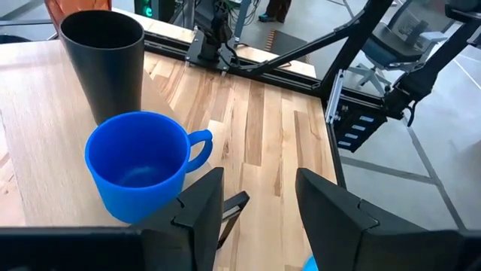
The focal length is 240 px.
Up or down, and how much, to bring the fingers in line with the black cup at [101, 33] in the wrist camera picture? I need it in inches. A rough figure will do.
3 up

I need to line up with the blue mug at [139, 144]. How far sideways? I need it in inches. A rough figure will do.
5 left

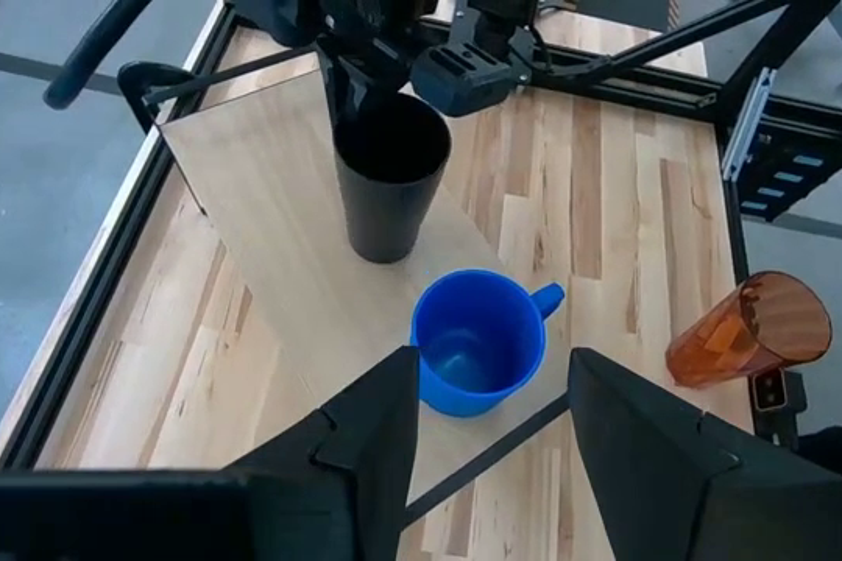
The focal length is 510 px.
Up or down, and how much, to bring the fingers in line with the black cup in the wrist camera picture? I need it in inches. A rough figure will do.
1 up

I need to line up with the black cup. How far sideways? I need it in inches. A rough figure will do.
2 left

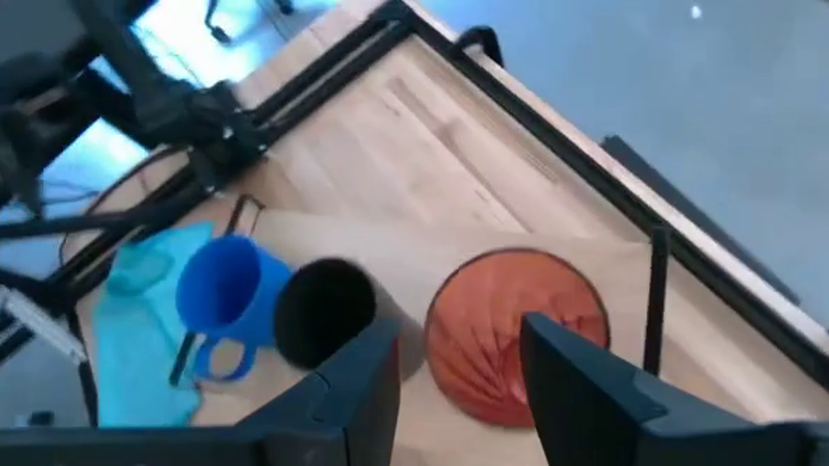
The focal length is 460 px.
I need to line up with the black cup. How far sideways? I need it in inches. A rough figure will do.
3 left

